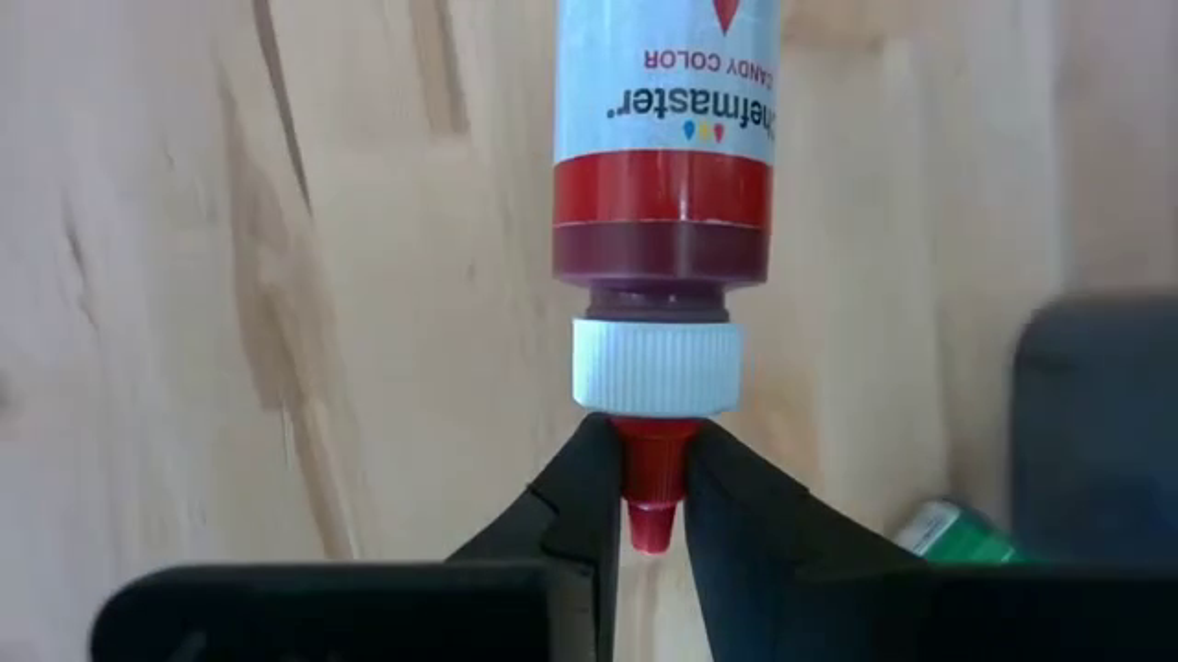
Q1. Tell me how wide the white cap is.
A1. 13 millimetres

Q2. Estimate the physical length of the white cap from the picture.
A2. 26 millimetres

